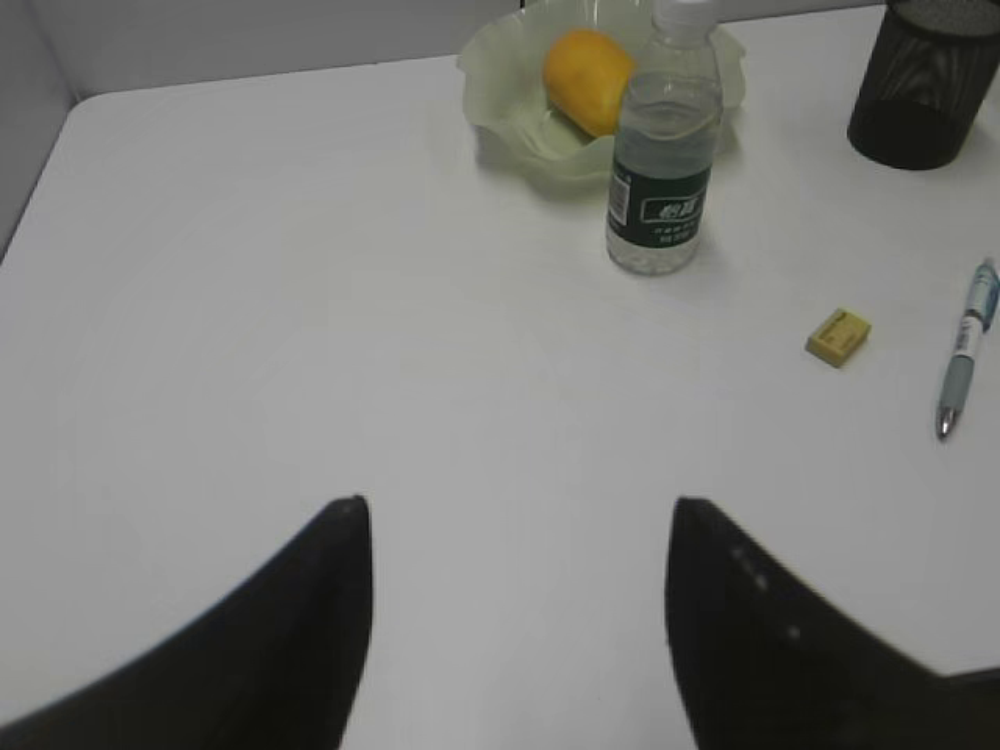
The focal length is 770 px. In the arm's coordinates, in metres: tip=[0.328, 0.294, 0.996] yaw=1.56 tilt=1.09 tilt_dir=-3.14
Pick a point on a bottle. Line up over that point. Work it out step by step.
Bottle: at (672, 102)
Spot straight below the gripper: below the picture
Gap right in the picture ≈ 0.084 m
Gap up in the picture ≈ 0.319 m
Picture right, in the arm's axes = (cos(yaw), sin(yaw)) = (cos(1.56), sin(1.56)) = (0.011, 1.000)
Picture up, in the arm's axes = (-sin(yaw), cos(yaw)) = (-1.000, 0.011)
Move = gap right × picture right + gap up × picture up = 0.084 × (0.011, 1.000) + 0.319 × (-1.000, 0.011) = (-0.318, 0.088) m
Goal = tip + move = (0.328, 0.294) + (-0.318, 0.088) = (0.010, 0.382) m
Length of the move = √((-0.318)² + 0.088²) = 0.330 m
Lined up already (within 0.02 m)? 0.330 ≥ 0.02, so no
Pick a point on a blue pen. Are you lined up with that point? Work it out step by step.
Blue pen: at (980, 305)
Spot straight below the gripper: below the picture
Gap right in the picture ≈ 0.270 m
Gap up in the picture ≈ 0.267 m
Picture right, in the arm's axes = (cos(yaw), sin(yaw)) = (cos(1.56), sin(1.56)) = (0.011, 1.000)
Picture up, in the arm's axes = (-sin(yaw), cos(yaw)) = (-1.000, 0.011)
Move = gap right × picture right + gap up × picture up = 0.270 × (0.011, 1.000) + 0.267 × (-1.000, 0.011) = (-0.264, 0.273) m
Goal = tip + move = (0.328, 0.294) + (-0.264, 0.273) = (0.064, 0.567) m
Length of the move = √((-0.264)² + 0.273²) = 0.380 m
Lined up (within 0.02 m)? 0.380 ≥ 0.02, so no
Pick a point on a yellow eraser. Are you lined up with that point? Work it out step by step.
Yellow eraser: at (841, 335)
Spot straight below the gripper: below the picture
Gap right in the picture ≈ 0.184 m
Gap up in the picture ≈ 0.246 m
Picture right, in the arm's axes = (cos(yaw), sin(yaw)) = (cos(1.56), sin(1.56)) = (0.011, 1.000)
Picture up, in the arm's axes = (-sin(yaw), cos(yaw)) = (-1.000, 0.011)
Move = gap right × picture right + gap up × picture up = 0.184 × (0.011, 1.000) + 0.246 × (-1.000, 0.011) = (-0.244, 0.187) m
Goal = tip + move = (0.328, 0.294) + (-0.244, 0.187) = (0.084, 0.481) m
Length of the move = √((-0.244)² + 0.187²) = 0.307 m
Lined up (within 0.02 m)? 0.307 ≥ 0.02, so no
